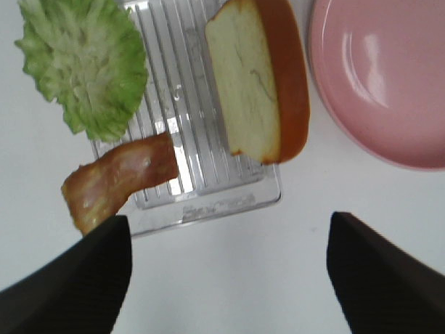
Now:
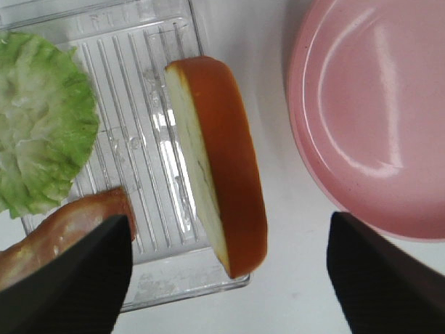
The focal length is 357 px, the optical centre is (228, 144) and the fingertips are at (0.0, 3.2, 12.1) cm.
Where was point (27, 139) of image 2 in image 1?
[93, 82]
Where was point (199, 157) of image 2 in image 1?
[256, 64]
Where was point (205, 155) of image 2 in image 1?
[266, 54]
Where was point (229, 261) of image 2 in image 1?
[279, 142]
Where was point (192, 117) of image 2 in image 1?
[252, 30]
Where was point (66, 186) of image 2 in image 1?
[123, 126]
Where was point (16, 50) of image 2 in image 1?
[88, 3]
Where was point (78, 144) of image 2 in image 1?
[130, 92]
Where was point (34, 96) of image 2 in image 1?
[98, 46]
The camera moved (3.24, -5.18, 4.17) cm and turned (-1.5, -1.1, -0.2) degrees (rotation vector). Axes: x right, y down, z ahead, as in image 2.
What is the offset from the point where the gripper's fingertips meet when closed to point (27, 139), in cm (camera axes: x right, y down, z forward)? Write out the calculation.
Match in image 1: (93, 82)
Lens distortion: small
Corrected for the turn = (93, 82) rotated by (1.5, 1.1, 0.2) degrees = (100, 72)
Shift in x = 100 - 27 = 73 px
Pixels from centre = 100 - 228 = -128 px
Depth = (focal length * move right - pixels from centre * move ahead) / shift = (357 * 3.24 - (-128) * 4.17) / 73 = (1156.68 - (-533.76)) / 73 = 1690.44 / 73 = 23.2 cm
Right of the camera ~ -12.9 cm
Down from the camera ~ -0.4 cm
Offset = (right, down, depth) - fingertips = (-12.9, -0.4, 23.2) - (0.0, 3.2, 12.1) = (-12.9, -3.6, 11.1) cm
If I closed now, would that point be between the fingertips? no
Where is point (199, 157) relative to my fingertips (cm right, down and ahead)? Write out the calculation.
Match in image 1: (256, 64)
Lens distortion: small
Corrected for the turn = (256, 64) rotated by (1.5, 1.1, 0.2) degrees = (263, 54)
Shift in y = 54 - 157 = -103 px
Pixels from centre = 54 - 144 = -90 px
Depth = (focal length * move down - pixels from centre * move ahead) / shift = (357 * (-5.18) - (-90) * 4.17) / (-103) = (-1849.26 - (-375.3)) / (-103) = -1473.96 / (-103) = 14.3 cm
Right of the camera = (x - centre x) * depth / focal length = (199 - 228) * 14.3 / 357 = -1.2 cm
Down from the camera = (y - centre y) * depth / focal length = (157 - 144) * 14.3 / 357 = 0.5 cm
Offset = (right, down, depth) - fingertips = (-1.2, 0.5, 14.3) - (0.0, 3.2, 12.1) = (-1.2, -2.7, 2.2) cm
If I closed now, would that point be between the fingertips? no
